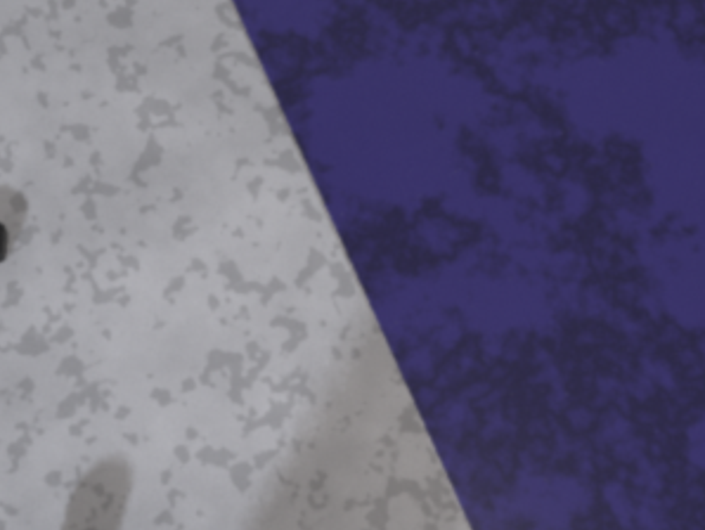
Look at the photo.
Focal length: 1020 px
Query: Checking: how far is pixel [512, 29] from my camera right now in metres?
Result: 1.38
Query: Distance from pixel [50, 453] to pixel [490, 197] in metres?
Result: 0.98
Query: Let me check the distance from pixel [429, 339] to pixel [244, 60]. Measure in metres.
Result: 0.82
Query: I wonder if pixel [244, 60] is further away from the camera than pixel [490, 197].
Result: no
